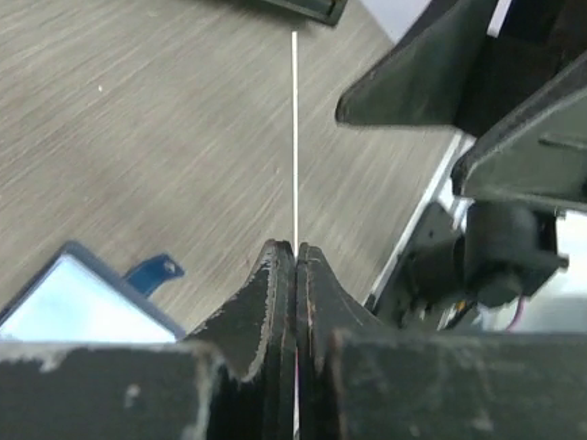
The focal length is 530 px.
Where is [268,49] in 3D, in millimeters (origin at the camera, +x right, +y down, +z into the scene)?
(-25, -171, 523)

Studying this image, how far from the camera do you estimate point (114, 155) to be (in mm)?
392

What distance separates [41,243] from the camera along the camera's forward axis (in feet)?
1.130

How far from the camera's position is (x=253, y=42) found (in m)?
0.513

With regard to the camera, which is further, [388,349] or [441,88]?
[441,88]

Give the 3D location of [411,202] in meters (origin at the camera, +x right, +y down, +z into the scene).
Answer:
(0.131, -0.020, 0.584)

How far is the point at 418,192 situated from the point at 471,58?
35.9 cm

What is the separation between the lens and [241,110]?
478 millimetres

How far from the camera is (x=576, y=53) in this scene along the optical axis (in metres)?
0.211

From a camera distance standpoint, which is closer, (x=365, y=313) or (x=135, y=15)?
(x=365, y=313)

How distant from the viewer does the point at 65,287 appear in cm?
33.7

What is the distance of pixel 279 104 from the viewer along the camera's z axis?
0.509m

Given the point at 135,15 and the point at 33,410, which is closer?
the point at 33,410

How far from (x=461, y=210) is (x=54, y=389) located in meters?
0.630

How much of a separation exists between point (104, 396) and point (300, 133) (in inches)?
19.30

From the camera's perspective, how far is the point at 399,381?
33 mm

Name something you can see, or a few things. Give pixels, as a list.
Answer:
- card (296, 129)

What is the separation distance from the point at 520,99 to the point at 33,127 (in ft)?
1.011
